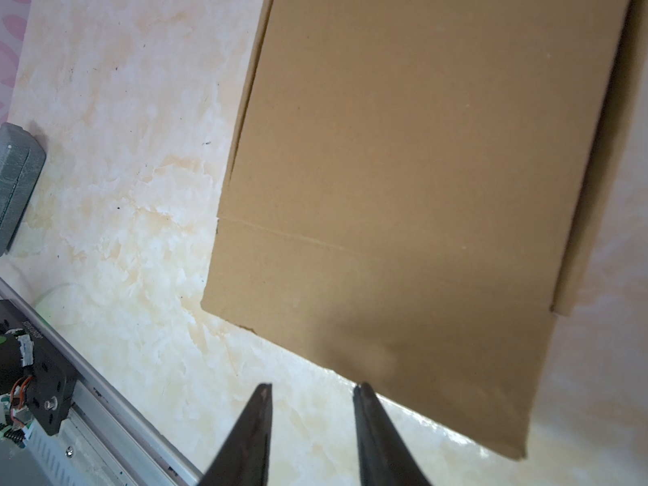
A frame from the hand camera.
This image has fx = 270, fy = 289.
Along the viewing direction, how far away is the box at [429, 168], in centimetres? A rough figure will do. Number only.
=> 11
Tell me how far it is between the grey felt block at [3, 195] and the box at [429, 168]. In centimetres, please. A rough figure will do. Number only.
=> 49
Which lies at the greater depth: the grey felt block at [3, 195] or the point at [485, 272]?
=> grey felt block at [3, 195]
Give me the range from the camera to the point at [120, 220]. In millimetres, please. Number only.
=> 266
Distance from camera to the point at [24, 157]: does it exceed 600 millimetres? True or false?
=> False.
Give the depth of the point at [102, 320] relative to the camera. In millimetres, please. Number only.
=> 268
